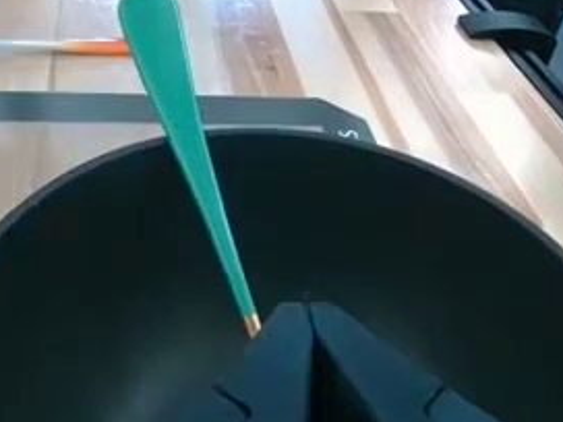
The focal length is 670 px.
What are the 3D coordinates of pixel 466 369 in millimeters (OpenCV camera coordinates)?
(50, 43, 182)

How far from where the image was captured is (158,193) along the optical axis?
18.6cm

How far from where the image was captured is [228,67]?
379 mm

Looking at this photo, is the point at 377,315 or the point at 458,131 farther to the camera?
the point at 458,131

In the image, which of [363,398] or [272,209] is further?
[272,209]

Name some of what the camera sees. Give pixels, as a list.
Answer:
- green utensil (185, 145)

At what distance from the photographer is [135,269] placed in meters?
0.19

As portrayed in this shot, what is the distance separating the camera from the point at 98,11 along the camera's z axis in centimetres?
41.3

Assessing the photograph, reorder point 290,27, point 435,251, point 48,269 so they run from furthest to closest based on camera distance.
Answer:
point 290,27
point 435,251
point 48,269

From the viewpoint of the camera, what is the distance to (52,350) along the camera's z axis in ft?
0.55

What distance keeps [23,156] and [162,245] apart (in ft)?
0.45

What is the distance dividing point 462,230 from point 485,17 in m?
0.32

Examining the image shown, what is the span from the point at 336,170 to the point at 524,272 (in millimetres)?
58

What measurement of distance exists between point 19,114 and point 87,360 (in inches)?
7.20

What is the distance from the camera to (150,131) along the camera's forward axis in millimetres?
324

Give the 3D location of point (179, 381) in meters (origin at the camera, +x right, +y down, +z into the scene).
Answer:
(-0.031, 0.051, 0.198)

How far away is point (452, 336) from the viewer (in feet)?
0.61

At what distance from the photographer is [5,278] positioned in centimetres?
15.1
